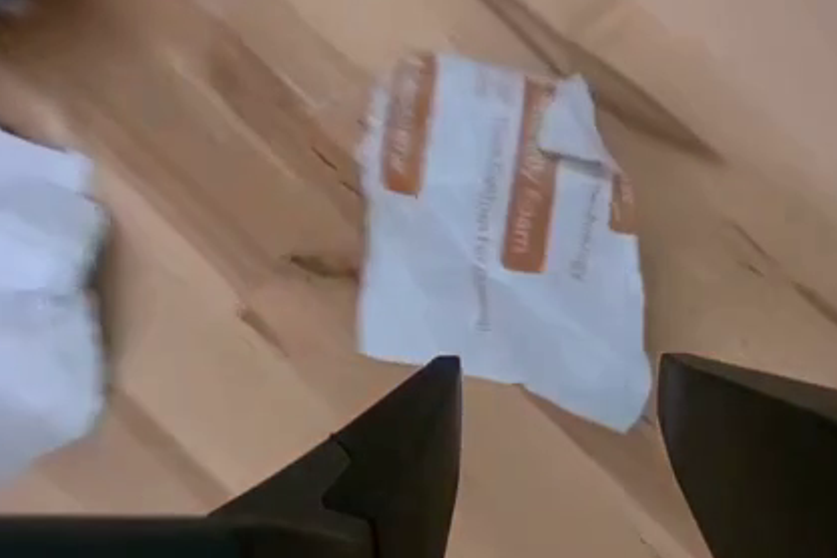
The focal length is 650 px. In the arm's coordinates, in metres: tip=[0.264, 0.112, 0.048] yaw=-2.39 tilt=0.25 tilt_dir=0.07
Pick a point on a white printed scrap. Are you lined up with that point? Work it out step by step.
White printed scrap: at (496, 233)
Going straight down, the gripper lands at: (580, 306)
Offset right in the picture ≈ -0.020 m
Offset up in the picture ≈ 0.017 m
Picture right, in the arm's axes = (cos(yaw), sin(yaw)) = (cos(-2.39), sin(-2.39)) = (-0.731, -0.683)
Picture up, in the arm's axes = (-sin(yaw), cos(yaw)) = (0.683, -0.731)
Move = offset right × picture right + offset up × picture up = -0.020 × (-0.731, -0.683) + 0.017 × (0.683, -0.731) = (0.026, 0.001) m
Target = tip + move = (0.264, 0.112) + (0.026, 0.001) = (0.290, 0.113) m
Distance to move = √(0.026² + 0.001²) = 0.026 m
Lined up (within 0.02 m)? 0.026 ≥ 0.02, so no
